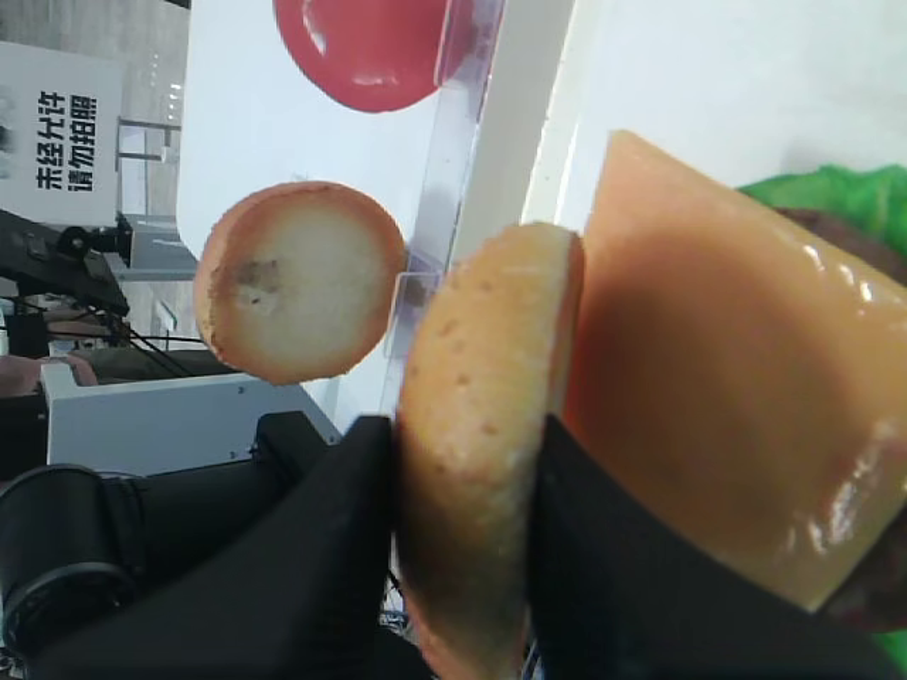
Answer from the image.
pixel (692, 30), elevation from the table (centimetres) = 0.0
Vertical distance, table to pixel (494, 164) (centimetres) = 1.7
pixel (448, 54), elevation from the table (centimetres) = 2.7
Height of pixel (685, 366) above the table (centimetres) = 5.9
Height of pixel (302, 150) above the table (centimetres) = 0.0
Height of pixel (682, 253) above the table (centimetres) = 6.0
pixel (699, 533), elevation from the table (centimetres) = 5.8
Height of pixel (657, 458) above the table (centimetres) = 5.9
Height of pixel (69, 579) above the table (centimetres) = 14.3
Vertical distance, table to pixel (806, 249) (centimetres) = 5.8
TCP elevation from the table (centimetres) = 11.7
